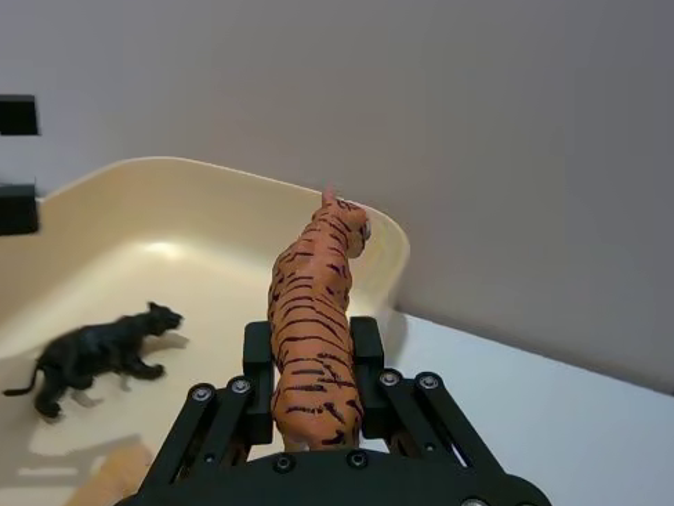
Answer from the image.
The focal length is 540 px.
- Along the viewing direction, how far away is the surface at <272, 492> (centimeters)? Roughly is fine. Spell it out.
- Eleven centimetres.
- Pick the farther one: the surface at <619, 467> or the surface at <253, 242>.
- The surface at <253, 242>.
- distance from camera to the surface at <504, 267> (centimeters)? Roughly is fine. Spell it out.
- Thirty-nine centimetres.
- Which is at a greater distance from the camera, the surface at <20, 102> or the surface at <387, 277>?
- The surface at <387, 277>.
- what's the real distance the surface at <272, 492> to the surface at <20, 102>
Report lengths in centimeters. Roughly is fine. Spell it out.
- Twenty-two centimetres.
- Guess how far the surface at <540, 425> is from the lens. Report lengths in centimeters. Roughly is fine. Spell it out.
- Thirty-five centimetres.
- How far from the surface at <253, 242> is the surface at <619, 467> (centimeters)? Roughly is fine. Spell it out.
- Twenty-nine centimetres.
